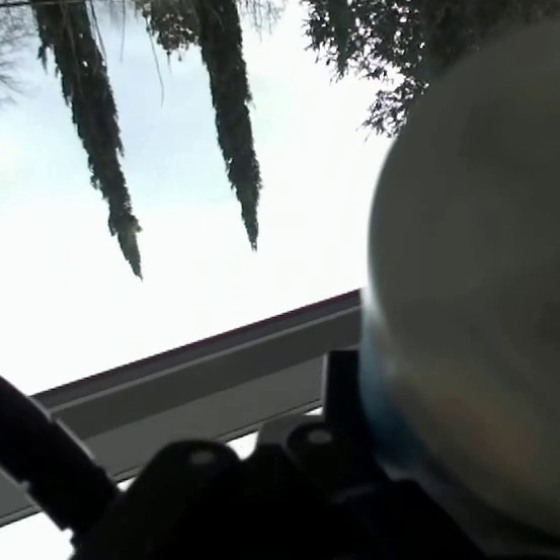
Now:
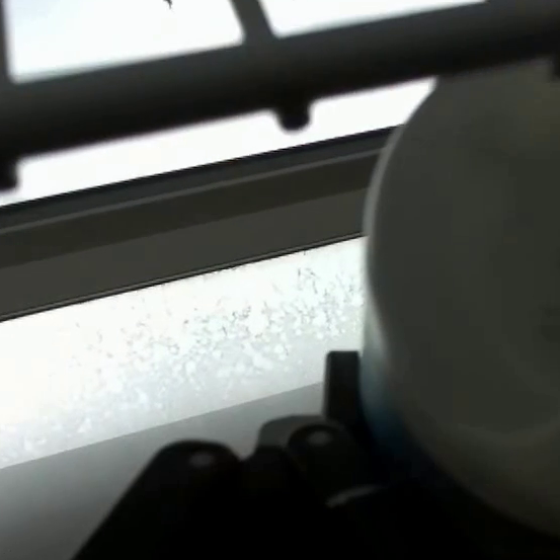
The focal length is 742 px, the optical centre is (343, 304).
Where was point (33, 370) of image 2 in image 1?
out of view
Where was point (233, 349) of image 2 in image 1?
hidden
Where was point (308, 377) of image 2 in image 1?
hidden
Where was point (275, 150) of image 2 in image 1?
[247, 324]
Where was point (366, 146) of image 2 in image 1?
[332, 310]
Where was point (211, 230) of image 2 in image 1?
[192, 410]
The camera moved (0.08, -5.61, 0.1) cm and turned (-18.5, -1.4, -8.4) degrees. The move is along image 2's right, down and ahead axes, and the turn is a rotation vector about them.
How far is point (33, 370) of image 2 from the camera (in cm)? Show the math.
In image 1: out of view, so can't triangulate
Estimated depth ≈ 48.8 cm
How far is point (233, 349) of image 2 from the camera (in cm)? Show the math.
In image 1: hidden, so can't triangulate
Estimated depth ≈ 50.9 cm
